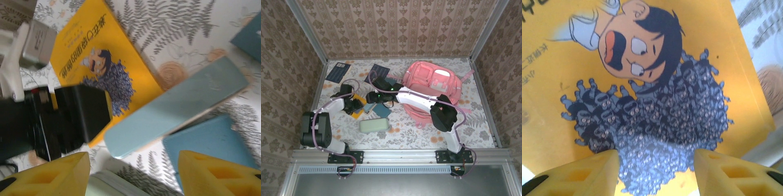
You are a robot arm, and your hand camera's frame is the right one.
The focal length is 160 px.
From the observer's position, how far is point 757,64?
118 mm

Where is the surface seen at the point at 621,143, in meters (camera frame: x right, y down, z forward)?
(-0.019, 0.027, 0.092)

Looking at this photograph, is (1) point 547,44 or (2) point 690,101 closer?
(1) point 547,44

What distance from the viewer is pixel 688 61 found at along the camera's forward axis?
9.1 centimetres

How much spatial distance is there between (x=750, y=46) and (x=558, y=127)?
0.443 ft

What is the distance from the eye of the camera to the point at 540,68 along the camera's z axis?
76 mm

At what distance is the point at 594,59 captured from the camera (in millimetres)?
80

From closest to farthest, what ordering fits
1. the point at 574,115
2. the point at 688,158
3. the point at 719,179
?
the point at 719,179 < the point at 574,115 < the point at 688,158

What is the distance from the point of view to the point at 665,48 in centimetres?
8.7

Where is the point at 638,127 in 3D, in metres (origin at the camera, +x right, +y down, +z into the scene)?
(-0.009, 0.017, 0.091)

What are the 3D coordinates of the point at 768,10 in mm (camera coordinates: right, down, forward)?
(80, -61, 110)

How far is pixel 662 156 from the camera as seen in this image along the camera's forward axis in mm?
101

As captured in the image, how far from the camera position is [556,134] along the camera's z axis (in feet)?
0.280

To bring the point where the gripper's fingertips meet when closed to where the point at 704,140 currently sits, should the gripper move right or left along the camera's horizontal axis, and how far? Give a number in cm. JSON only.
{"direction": "right", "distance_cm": 3.2}

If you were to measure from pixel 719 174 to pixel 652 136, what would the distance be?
43 millimetres

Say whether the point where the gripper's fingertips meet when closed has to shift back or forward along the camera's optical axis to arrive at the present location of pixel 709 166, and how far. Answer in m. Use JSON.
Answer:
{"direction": "back", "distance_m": 0.023}

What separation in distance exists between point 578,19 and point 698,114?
8.4 cm

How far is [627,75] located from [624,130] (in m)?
0.031

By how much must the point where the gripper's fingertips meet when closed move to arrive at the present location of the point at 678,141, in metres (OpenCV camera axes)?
(0.014, -0.007, 0.008)

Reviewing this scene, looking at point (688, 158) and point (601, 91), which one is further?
point (688, 158)

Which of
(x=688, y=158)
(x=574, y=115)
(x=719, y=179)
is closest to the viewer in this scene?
(x=719, y=179)

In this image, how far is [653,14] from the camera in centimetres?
8.2

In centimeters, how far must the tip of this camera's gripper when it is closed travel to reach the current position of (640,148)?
1.1

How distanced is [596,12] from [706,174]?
94 millimetres

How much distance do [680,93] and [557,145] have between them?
3.00 inches

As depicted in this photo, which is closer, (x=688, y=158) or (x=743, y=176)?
(x=743, y=176)

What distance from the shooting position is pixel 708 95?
3.89 inches
